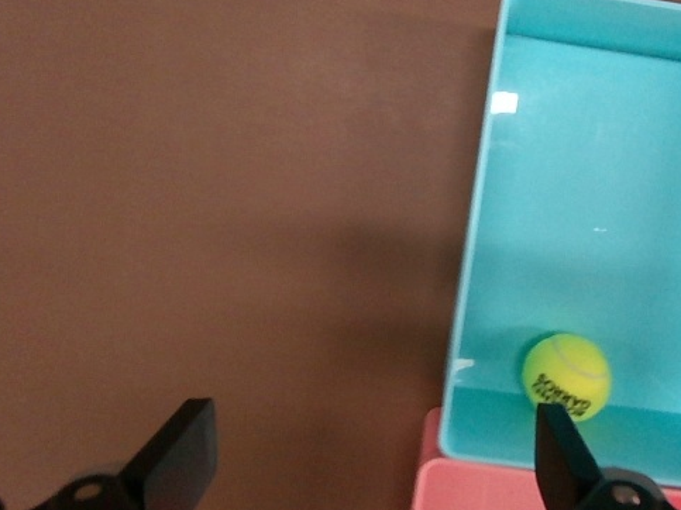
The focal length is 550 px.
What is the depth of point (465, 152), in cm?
44.7
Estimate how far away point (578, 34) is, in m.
0.414
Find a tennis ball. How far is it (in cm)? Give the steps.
Location: (564, 369)
Edge pixels: (526, 357), (609, 391)
Size in pixels = sqrt((609 - 526)**2 + (391 - 357)**2) = 90 px
True size ~ 6.9 cm
Depth = focal length * true size / size in pixels = 550 * 6.9 / 90 = 42.2 cm
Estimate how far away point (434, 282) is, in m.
0.458
